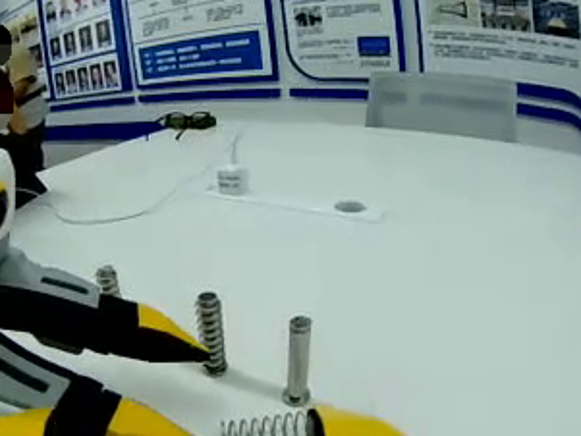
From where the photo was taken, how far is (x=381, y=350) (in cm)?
27.0

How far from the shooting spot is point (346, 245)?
0.42 m

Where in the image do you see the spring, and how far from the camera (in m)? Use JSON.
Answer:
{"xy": [265, 429], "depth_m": 0.205}

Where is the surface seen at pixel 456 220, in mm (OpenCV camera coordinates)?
(208, 3, 474)

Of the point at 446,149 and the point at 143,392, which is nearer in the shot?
the point at 143,392

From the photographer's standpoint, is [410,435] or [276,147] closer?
[410,435]

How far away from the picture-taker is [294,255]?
40.4 centimetres

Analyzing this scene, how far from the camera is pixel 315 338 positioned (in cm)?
28.3

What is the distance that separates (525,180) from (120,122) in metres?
3.09

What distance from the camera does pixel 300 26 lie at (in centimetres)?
215.1

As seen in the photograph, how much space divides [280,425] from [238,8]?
2.49 meters

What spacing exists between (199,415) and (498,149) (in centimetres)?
87.4

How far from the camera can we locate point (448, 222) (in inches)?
18.52

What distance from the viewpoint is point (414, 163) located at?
28.38 inches

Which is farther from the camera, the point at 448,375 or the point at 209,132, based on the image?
the point at 209,132

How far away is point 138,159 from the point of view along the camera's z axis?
81.3 centimetres

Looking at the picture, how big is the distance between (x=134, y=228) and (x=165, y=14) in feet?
8.27

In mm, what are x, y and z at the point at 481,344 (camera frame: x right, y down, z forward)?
(146, 89, 268)
